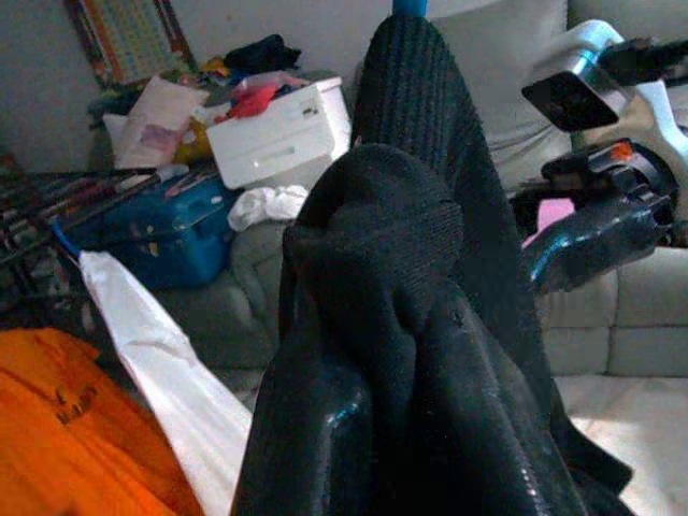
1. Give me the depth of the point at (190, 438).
About 28.3 inches.
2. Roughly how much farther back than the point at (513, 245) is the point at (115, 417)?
About 23.6 inches.
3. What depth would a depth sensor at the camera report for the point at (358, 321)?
About 2.4 inches.
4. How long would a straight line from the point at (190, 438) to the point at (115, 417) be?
About 5.1 inches.
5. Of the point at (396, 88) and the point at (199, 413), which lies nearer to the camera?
The point at (396, 88).
